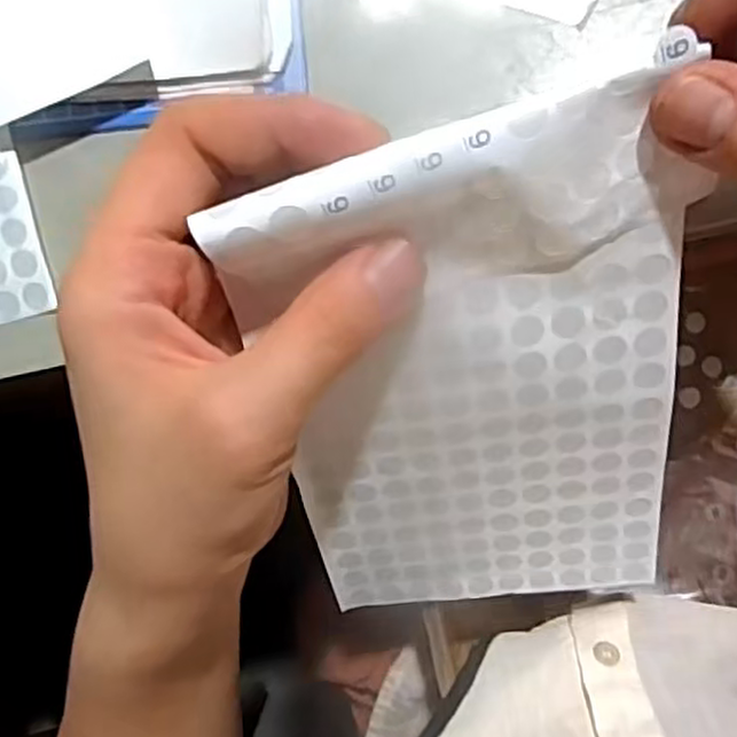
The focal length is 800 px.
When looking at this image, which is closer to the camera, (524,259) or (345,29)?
(524,259)

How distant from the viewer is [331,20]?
0.292 meters

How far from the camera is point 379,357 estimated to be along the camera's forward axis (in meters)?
0.237

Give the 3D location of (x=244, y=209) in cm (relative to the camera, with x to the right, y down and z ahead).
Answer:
(-2.9, -3.7, 19.7)

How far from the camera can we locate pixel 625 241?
0.715 feet

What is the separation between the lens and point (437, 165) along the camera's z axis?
0.632 ft

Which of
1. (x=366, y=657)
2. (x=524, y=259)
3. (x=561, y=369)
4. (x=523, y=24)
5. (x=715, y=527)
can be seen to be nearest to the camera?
(x=524, y=259)

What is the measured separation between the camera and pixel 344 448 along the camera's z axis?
0.264 m

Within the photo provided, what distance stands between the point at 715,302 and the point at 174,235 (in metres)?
0.277

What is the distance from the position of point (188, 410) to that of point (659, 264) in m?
0.134

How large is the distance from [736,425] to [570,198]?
0.231 meters

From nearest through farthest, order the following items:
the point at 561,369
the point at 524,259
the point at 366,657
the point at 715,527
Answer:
the point at 524,259
the point at 561,369
the point at 715,527
the point at 366,657

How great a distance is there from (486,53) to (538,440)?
133 mm

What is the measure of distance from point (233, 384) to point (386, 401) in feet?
0.237

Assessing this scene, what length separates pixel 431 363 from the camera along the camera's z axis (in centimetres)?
24.0

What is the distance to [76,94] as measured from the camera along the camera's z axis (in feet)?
0.979

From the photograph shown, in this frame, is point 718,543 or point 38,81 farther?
point 718,543

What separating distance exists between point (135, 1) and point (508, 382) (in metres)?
0.189

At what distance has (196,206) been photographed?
0.666ft

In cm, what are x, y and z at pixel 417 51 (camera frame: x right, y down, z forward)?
(1.8, -10.7, 28.6)

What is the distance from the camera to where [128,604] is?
0.717 feet

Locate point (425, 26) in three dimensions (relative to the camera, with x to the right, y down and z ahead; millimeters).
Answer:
(20, -115, 286)

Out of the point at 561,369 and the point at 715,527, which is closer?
the point at 561,369
